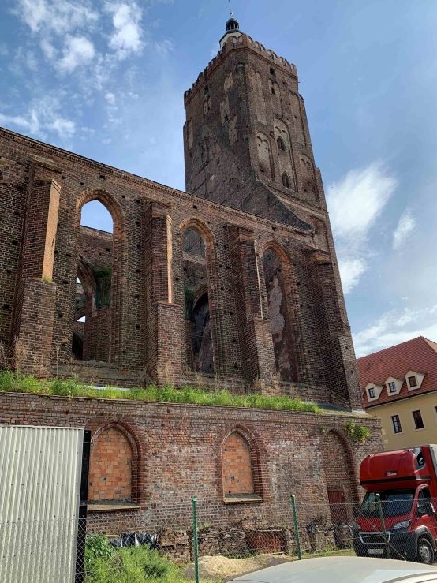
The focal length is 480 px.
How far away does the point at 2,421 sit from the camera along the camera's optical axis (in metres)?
9.92

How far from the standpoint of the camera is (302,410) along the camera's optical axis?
1457 cm

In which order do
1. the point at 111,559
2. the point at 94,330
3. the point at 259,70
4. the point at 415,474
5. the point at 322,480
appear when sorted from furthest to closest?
the point at 259,70 → the point at 94,330 → the point at 322,480 → the point at 415,474 → the point at 111,559

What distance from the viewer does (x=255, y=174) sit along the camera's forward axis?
25.2 meters

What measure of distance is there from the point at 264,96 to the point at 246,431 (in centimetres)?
2213

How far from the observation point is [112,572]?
26.0 feet

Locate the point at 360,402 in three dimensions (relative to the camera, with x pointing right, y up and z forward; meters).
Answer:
(5.12, -4.02, 17.49)

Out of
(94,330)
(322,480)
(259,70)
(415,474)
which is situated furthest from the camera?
(259,70)

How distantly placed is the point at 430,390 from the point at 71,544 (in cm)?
2366

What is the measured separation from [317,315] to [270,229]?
3978mm

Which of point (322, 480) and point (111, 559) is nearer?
point (111, 559)

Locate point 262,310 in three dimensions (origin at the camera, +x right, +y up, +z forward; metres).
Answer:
(1.54, -0.66, 17.03)

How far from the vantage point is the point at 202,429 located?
12393 millimetres

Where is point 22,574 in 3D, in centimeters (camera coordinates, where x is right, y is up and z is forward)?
(-273, -394, 678)

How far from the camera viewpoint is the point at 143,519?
1074 cm

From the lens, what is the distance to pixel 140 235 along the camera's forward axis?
16086mm

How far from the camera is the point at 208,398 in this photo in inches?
517

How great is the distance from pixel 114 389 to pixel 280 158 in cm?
1927

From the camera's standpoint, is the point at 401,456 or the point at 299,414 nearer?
the point at 401,456

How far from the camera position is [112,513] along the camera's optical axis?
1040cm

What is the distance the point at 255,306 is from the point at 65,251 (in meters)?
6.50

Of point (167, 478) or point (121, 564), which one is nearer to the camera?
point (121, 564)

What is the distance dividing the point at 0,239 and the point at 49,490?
8102mm
